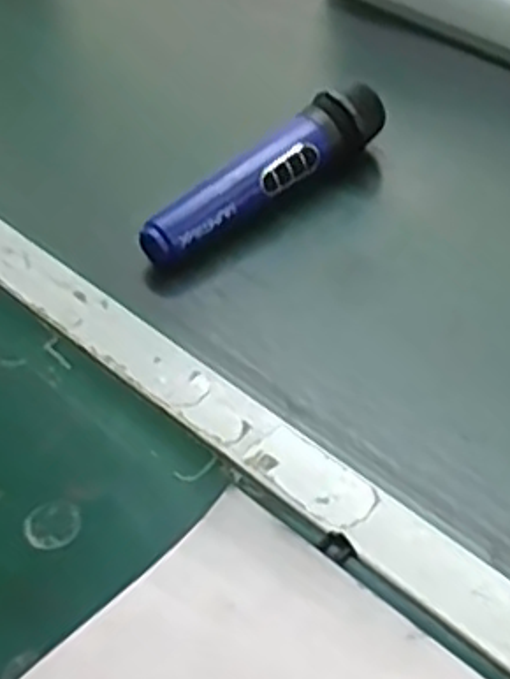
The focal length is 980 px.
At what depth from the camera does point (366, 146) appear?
0.723 m

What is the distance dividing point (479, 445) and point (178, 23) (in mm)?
761

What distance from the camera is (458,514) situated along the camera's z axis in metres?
0.495

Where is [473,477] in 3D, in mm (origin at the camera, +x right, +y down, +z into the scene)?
(118, 75, 517)

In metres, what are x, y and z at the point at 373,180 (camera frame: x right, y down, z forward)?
(0.086, -0.113, 0.715)

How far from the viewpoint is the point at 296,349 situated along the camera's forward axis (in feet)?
1.920

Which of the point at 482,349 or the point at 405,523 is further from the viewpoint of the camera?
the point at 482,349

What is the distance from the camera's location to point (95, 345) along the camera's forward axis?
0.596 metres

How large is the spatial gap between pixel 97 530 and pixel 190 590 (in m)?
0.063

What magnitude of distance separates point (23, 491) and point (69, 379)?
0.274ft

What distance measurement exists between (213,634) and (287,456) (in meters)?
0.108

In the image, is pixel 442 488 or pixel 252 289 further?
pixel 252 289

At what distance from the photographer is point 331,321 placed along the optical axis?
0.603 m

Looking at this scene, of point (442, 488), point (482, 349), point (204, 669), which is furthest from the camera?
point (482, 349)

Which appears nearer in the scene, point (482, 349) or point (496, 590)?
point (496, 590)

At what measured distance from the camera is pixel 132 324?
0.606 metres

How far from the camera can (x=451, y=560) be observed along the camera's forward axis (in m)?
0.464

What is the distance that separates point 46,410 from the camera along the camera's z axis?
563mm

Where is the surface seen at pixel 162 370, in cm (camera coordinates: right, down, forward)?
(-5.3, 1.9, 57.5)

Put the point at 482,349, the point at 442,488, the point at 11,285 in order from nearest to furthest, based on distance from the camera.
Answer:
1. the point at 442,488
2. the point at 482,349
3. the point at 11,285

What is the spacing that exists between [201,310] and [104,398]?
93mm

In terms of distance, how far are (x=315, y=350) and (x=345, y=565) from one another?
0.158 m

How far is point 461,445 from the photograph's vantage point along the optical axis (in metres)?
0.535
